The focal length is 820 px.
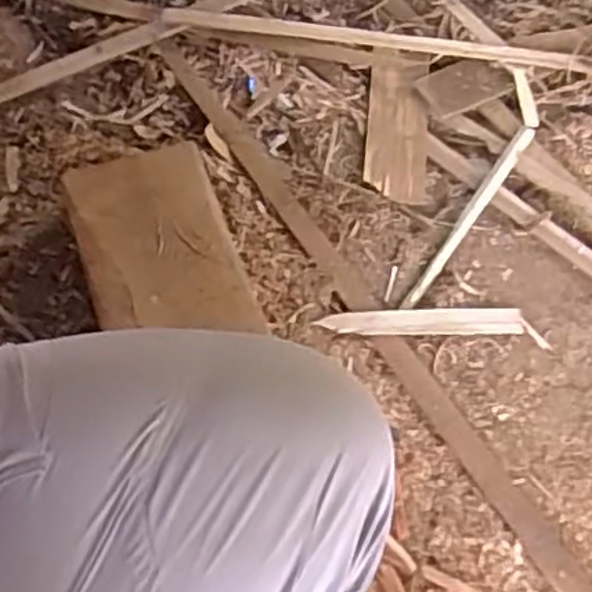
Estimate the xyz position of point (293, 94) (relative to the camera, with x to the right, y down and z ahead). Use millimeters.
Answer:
(-2, -202, 812)

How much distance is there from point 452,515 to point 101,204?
1.228 ft

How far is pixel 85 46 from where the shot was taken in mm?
844

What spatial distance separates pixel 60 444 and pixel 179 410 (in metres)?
0.055

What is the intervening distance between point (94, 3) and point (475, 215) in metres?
0.459

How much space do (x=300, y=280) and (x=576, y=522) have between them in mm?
294

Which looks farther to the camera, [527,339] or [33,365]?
[527,339]

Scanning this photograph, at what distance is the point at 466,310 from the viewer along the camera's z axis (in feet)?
2.325

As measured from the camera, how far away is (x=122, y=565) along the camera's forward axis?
370 millimetres

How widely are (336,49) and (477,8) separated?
17.5cm

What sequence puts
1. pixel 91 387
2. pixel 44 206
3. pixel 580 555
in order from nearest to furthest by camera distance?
pixel 91 387 < pixel 580 555 < pixel 44 206

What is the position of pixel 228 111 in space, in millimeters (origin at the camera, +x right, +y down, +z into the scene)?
(-66, -182, 804)

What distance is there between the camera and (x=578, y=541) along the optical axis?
2.065 feet

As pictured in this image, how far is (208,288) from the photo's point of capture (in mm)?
659

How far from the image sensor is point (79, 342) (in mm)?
445

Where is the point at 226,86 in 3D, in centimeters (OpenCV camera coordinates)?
(-7.0, -21.2, 82.3)

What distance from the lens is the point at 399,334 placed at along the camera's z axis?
70.0cm

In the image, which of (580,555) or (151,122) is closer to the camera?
(580,555)

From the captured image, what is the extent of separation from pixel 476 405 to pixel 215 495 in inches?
13.31

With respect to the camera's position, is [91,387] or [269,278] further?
[269,278]

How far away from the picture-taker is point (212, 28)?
83.4 centimetres

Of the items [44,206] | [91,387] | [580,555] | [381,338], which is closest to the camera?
[91,387]

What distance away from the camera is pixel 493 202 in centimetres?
76.0
